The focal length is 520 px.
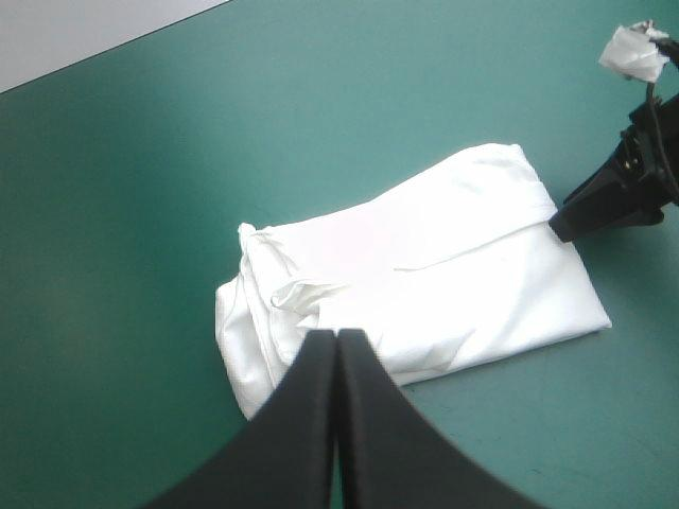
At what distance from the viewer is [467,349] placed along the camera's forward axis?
1.319 feet

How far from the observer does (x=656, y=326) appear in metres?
0.415

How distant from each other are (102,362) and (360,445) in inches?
16.87

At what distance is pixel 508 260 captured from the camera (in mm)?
427

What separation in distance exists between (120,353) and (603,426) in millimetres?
385

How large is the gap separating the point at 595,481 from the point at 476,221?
21.0 centimetres

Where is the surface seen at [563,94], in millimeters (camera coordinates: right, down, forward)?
(217, -127, 502)

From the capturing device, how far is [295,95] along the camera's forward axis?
52.9cm

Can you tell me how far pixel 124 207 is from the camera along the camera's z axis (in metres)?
0.497

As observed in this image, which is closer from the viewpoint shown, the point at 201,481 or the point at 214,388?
the point at 201,481

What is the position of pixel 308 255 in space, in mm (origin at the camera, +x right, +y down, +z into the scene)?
(-23, 23, 442)

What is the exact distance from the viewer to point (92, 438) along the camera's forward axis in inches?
16.60

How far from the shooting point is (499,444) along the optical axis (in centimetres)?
39.3

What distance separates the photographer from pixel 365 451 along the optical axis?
0.071 metres

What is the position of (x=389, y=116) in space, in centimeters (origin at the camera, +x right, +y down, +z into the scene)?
(5.3, -10.9, 51.0)

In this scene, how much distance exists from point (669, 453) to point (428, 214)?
248mm

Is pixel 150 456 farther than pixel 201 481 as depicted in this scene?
Yes

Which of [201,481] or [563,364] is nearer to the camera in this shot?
[201,481]

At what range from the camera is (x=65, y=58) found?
574 mm

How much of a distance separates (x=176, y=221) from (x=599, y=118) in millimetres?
403

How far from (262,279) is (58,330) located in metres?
0.190
